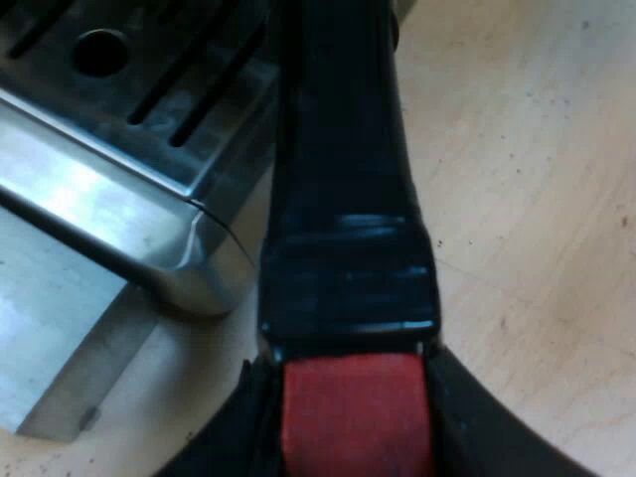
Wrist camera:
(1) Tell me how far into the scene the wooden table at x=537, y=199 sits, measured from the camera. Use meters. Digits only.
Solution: 0.26
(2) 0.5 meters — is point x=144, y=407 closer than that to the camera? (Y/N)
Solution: Y
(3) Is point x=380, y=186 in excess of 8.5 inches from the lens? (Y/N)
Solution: N
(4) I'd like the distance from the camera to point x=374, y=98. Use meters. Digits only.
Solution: 0.11
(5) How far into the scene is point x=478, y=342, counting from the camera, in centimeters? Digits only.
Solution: 23
